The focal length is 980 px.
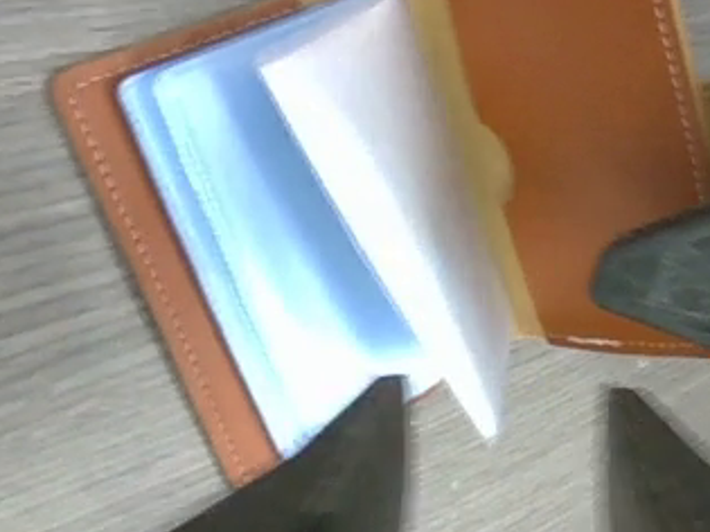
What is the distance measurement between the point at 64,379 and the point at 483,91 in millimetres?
111

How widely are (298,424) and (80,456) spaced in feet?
0.157

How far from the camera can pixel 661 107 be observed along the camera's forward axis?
200 millimetres

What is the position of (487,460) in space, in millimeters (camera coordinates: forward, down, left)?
(273, 55, -38)

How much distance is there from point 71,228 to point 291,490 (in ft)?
0.411

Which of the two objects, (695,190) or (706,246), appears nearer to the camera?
(706,246)

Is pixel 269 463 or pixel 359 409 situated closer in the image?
pixel 359 409

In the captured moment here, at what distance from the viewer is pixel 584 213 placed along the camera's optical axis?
0.734 ft

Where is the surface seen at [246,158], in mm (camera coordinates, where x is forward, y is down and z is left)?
(217, -23, 22)

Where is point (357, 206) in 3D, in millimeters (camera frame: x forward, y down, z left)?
(202, -12, -1)

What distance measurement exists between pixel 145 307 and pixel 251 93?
51 mm

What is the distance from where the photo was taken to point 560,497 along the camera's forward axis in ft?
0.949

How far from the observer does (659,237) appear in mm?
179

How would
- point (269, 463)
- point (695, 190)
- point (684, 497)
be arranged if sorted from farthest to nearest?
point (269, 463) > point (695, 190) > point (684, 497)

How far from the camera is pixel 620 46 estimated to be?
201 mm

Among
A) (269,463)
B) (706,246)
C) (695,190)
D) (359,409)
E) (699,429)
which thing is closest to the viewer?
(359,409)

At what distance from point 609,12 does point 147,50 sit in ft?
0.318

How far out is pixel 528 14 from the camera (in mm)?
212

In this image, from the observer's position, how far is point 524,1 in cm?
21.1

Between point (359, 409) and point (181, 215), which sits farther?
point (181, 215)

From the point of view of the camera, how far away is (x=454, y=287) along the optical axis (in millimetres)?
219

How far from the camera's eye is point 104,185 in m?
0.212
